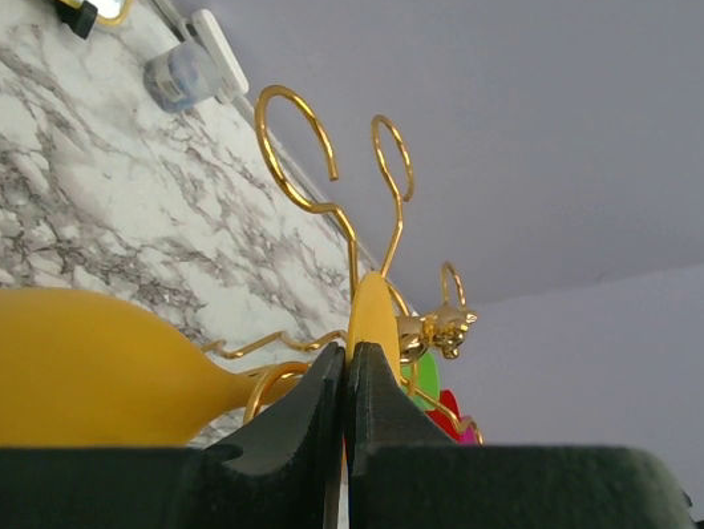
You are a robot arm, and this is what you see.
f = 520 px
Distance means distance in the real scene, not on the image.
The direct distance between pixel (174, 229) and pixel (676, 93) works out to 65.3 cm.
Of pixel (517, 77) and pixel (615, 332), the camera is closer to pixel (517, 77).
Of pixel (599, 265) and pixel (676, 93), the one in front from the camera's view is pixel (676, 93).
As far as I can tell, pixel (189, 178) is 59.3 cm from the camera.
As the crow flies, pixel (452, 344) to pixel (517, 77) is 55.1 cm.
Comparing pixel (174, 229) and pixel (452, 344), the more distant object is pixel (174, 229).
